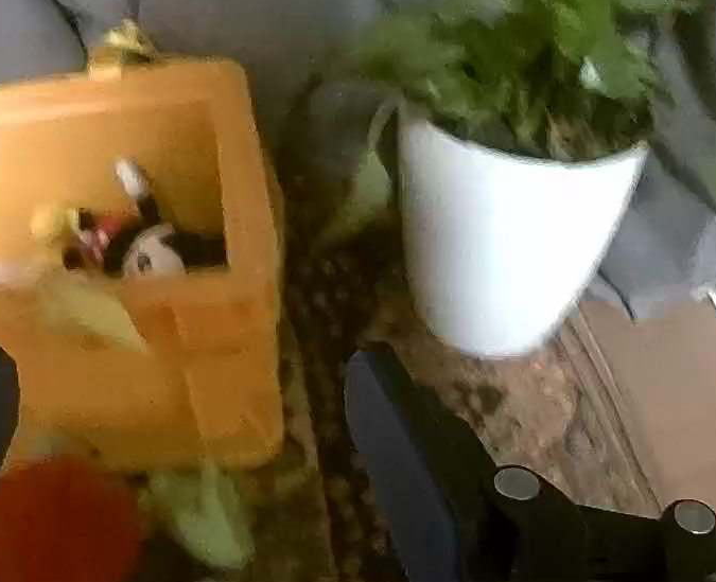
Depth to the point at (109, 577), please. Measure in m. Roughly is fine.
I'd say 0.25 m.
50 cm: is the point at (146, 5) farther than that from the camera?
No
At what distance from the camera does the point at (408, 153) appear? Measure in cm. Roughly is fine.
32 cm.
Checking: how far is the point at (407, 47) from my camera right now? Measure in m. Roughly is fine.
I'd estimate 0.27 m.
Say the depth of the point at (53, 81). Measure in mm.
Depth: 345 mm.
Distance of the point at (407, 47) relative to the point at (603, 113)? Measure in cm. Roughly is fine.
Straight line: 11 cm.
